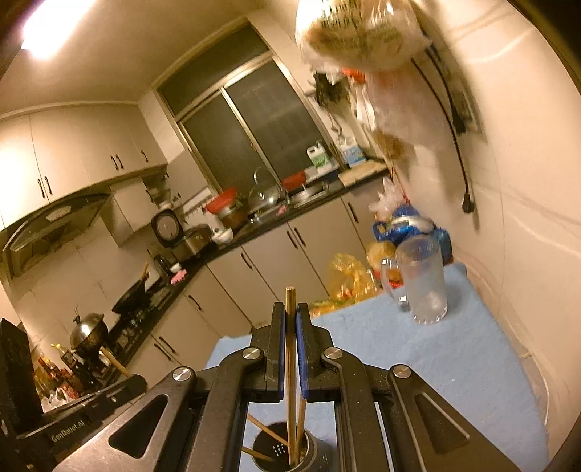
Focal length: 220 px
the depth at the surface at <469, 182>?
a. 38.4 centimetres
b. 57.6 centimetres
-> a
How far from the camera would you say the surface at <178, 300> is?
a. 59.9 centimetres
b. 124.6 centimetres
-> b
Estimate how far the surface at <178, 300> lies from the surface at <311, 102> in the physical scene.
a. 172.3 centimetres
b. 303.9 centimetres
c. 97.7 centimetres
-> a
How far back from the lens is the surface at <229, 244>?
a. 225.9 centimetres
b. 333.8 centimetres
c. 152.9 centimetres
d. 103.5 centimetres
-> c
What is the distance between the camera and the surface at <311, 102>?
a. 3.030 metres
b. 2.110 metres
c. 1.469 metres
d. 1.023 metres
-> c
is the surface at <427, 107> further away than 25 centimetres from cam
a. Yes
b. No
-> a
